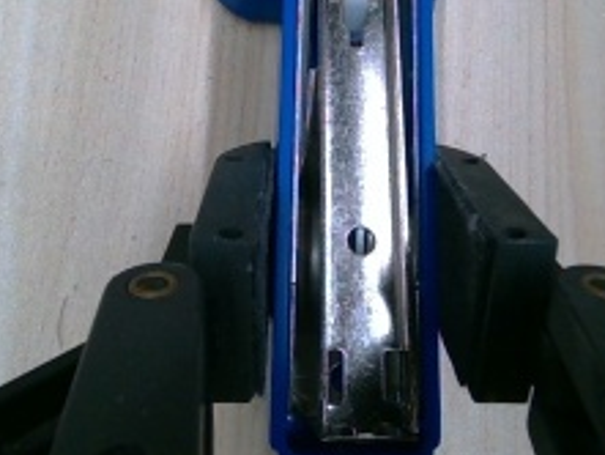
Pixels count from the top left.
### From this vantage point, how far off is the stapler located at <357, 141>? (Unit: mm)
about 87mm

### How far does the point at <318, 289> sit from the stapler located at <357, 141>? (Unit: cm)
about 2.2cm

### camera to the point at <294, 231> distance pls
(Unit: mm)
about 84mm

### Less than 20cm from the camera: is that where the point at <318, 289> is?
yep

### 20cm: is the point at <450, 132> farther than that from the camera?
nope

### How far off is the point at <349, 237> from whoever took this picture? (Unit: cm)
about 8.4cm

